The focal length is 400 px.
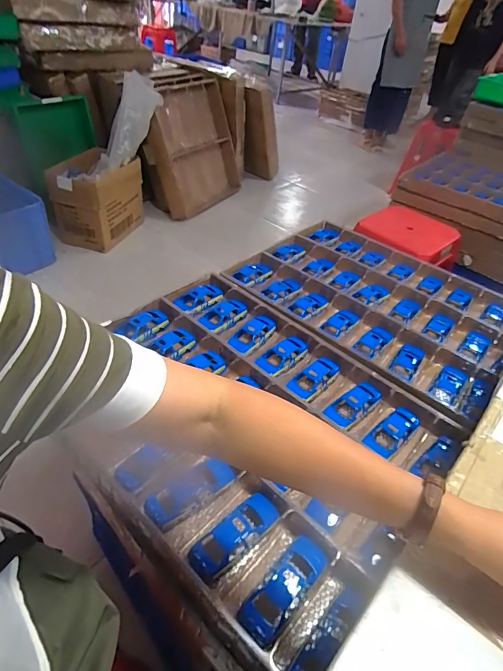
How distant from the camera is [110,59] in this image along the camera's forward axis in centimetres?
210.2

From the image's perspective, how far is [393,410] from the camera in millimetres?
695

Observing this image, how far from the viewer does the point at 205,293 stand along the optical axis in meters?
0.89

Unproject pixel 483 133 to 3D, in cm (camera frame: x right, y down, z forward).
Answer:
(106.0, -92.6, 182.5)

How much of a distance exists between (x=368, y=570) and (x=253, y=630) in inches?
5.90

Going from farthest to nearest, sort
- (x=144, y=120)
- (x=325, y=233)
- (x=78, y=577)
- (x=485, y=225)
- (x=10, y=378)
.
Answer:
1. (x=144, y=120)
2. (x=485, y=225)
3. (x=325, y=233)
4. (x=78, y=577)
5. (x=10, y=378)

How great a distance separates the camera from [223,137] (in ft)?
7.93

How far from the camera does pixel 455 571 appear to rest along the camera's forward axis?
0.31 m

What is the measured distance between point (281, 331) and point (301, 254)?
0.34m

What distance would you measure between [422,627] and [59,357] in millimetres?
307

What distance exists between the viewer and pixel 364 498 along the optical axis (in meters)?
0.31

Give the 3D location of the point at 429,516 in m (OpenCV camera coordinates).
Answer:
(0.130, 0.132, 0.291)

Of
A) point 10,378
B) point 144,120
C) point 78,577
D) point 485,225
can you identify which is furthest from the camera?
point 144,120

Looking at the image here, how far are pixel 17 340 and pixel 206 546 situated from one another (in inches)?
15.54

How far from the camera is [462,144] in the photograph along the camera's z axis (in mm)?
1956

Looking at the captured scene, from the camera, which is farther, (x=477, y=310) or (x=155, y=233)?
(x=155, y=233)

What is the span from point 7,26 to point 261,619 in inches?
93.03

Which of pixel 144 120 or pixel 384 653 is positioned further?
pixel 144 120

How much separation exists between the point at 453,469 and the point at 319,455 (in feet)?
0.53

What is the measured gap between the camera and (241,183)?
2676mm

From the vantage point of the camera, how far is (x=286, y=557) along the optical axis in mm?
506

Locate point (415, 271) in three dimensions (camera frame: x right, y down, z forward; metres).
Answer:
(0.425, -0.165, 1.036)
